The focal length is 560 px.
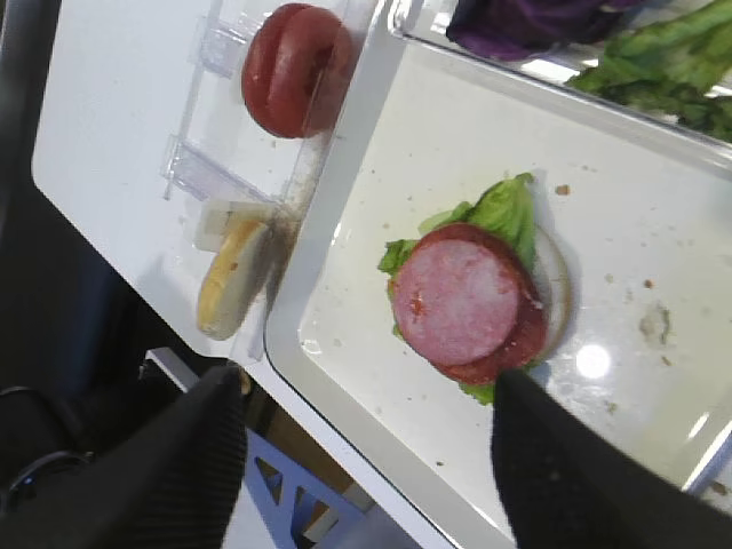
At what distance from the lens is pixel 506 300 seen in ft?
0.835

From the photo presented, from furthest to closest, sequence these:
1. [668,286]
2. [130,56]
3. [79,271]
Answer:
[79,271] > [130,56] > [668,286]

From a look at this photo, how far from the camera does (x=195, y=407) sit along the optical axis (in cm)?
9.8

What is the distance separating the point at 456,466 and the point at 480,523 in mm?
31

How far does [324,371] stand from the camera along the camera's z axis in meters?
0.387

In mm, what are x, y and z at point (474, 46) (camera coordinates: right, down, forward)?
(56, -112, 299)

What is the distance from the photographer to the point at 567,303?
274mm

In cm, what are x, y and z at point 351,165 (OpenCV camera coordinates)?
(-1.1, -5.9, 35.8)

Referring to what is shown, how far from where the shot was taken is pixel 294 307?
0.390m

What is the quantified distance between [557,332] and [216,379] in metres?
0.208

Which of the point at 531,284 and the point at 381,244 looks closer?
the point at 531,284

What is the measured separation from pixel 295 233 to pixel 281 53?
113 mm

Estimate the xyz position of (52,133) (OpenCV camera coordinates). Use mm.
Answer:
(-368, -144, 653)

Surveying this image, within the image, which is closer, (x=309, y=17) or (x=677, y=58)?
(x=677, y=58)

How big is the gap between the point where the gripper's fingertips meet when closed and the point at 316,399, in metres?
0.254

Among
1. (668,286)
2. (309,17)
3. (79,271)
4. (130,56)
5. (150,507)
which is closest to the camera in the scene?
(150,507)

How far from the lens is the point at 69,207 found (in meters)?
0.628

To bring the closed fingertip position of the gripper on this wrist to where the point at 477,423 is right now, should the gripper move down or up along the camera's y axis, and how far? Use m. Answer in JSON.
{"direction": "down", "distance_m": 0.061}

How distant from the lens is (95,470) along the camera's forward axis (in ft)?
0.262

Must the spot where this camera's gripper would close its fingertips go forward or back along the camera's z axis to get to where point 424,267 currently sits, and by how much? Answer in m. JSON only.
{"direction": "forward", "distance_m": 0.155}

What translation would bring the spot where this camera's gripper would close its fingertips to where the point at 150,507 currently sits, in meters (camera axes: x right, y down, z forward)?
(-0.029, 0.000, -0.045)

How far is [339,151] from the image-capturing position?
0.349 metres

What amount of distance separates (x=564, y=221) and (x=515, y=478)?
19.9cm

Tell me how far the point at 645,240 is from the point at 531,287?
5.5 centimetres

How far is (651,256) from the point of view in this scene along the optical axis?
25.7 cm

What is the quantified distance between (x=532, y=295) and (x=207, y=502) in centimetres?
20.1

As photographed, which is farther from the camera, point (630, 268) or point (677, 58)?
point (630, 268)
